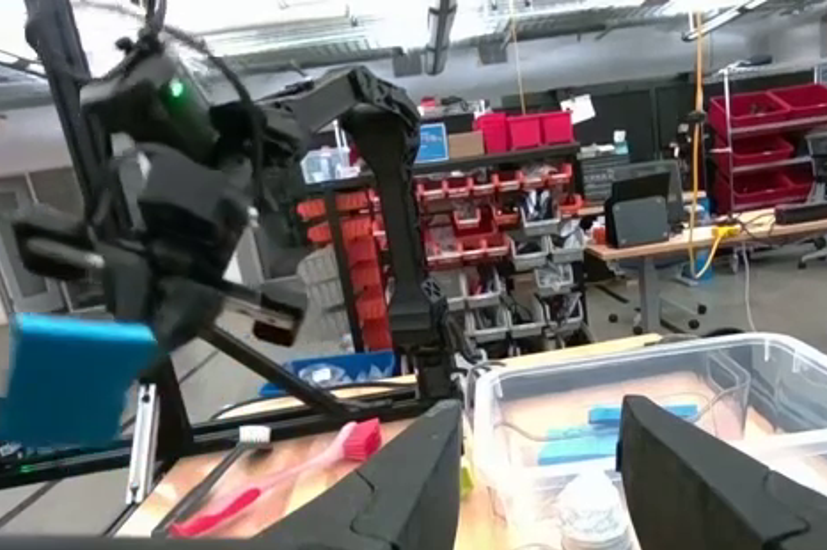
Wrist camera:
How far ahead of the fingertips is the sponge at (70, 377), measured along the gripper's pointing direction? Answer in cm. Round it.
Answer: 19
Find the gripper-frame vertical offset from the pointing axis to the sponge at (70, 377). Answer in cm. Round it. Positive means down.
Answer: 9
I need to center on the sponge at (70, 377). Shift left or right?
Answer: left
